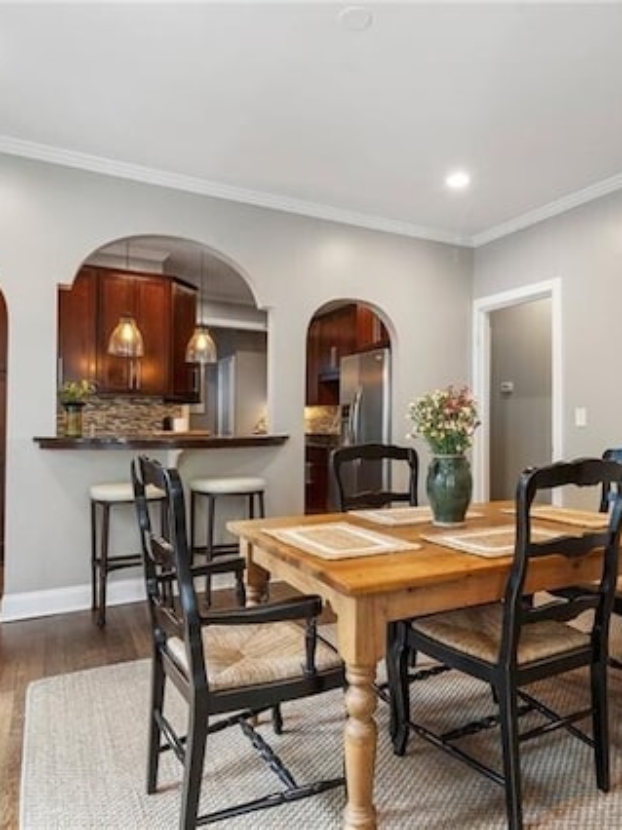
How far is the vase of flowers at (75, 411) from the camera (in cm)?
367.2
